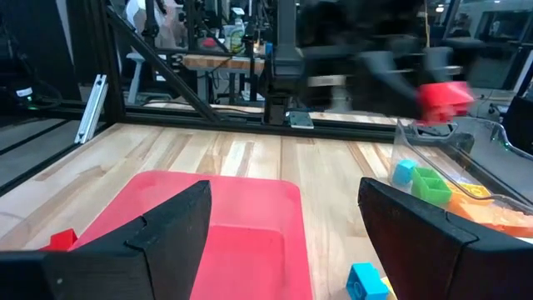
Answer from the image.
**Question:** what's the forward distance to the blue brick at [365, 287] from the fingertips along the gripper's pointing direction
Measure in m. Format: JSON
**Answer:** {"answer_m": 0.081}

**Question:** Which horizontal and vertical shift centers the end effector on the blue brick at [365, 287] in m? Format: JSON Positive means right and down.
**Answer:** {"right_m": 0.076, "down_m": 0.140}

